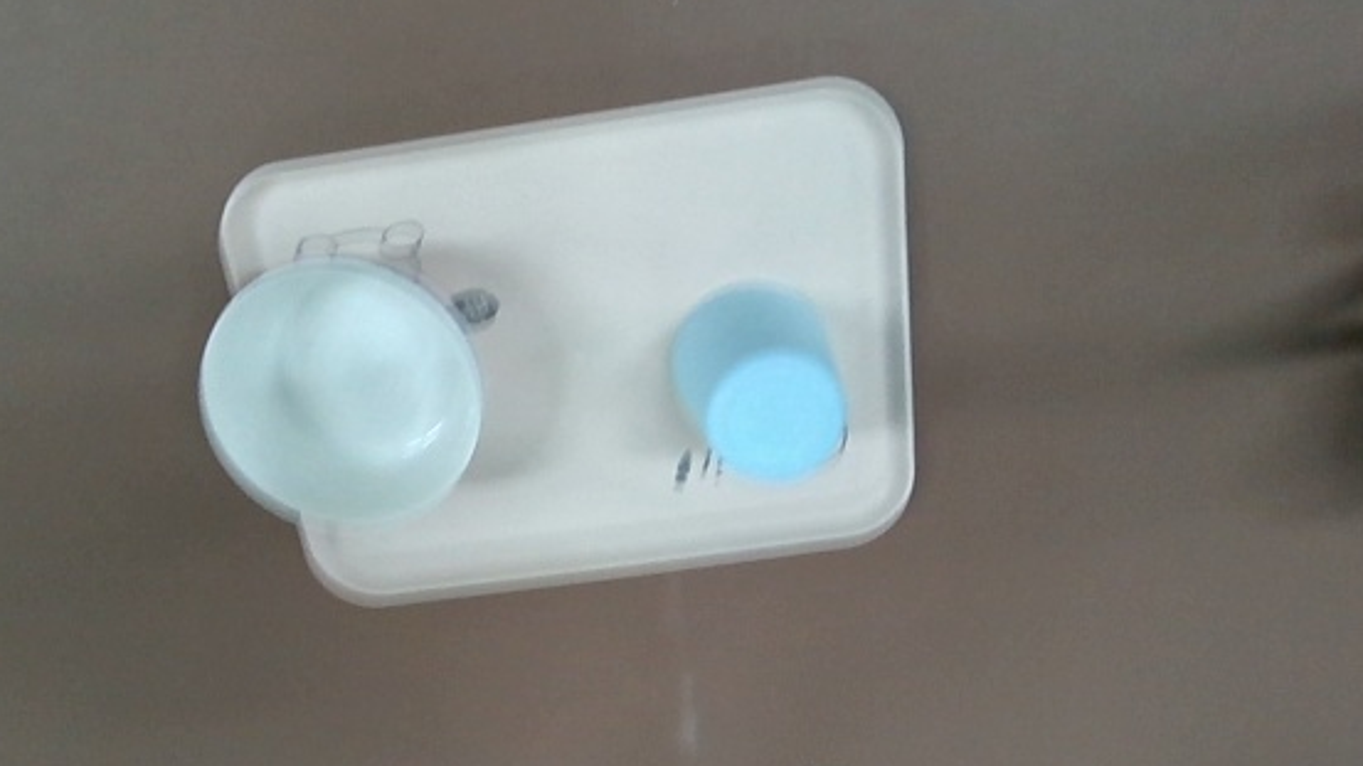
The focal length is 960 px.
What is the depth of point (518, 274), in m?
0.44
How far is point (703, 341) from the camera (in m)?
0.41
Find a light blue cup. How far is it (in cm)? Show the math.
Location: (757, 378)
Opposite edges: (687, 407), (835, 360)
Apparent size = √((835 - 687)² + (407 - 360)²) = 155 px
Real size ≈ 6.2 cm
Depth = focal length × real size / apparent size = 960 × 6.2 / 155 = 38.4 cm
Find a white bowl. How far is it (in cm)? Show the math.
Location: (341, 378)
Opposite edges: (200, 390), (481, 390)
Apparent size = 481 - 200 = 281 px
Real size ≈ 12.0 cm
Depth = focal length × real size / apparent size = 960 × 12.0 / 281 = 41.0 cm
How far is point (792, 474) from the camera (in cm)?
38.0
